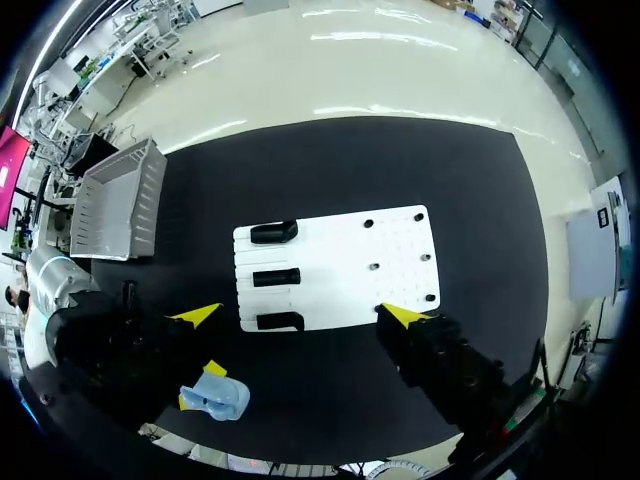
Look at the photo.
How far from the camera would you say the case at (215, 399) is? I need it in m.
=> The case at (215, 399) sits about 0.087 metres away.
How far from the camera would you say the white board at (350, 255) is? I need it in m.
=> The white board at (350, 255) sits about 0.286 metres away.
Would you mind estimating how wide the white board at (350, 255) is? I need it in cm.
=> Approximately 15.9 centimetres.
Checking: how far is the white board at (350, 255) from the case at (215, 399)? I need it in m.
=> It comes to 0.239 metres.
